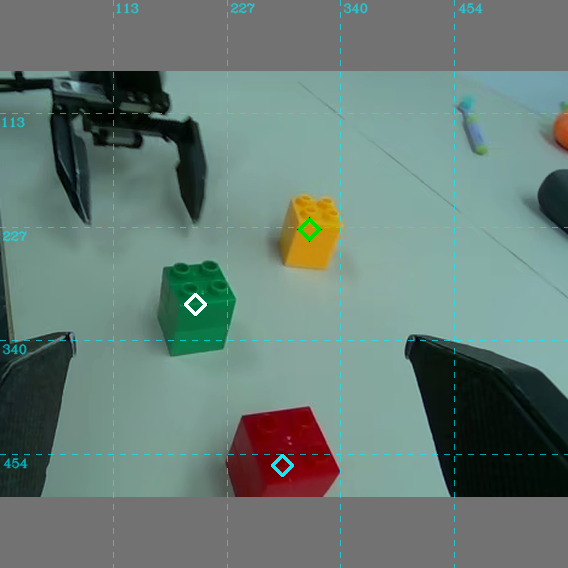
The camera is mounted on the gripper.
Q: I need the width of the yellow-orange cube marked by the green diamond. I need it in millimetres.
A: 40
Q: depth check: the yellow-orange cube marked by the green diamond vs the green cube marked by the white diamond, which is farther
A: yellow-orange cube
